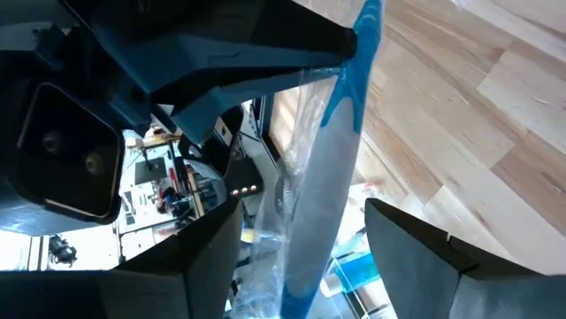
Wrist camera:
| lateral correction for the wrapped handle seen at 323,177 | Right 0.3 centimeters |
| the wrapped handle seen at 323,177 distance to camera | 9.6 centimeters |
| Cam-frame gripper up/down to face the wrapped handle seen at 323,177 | Up |
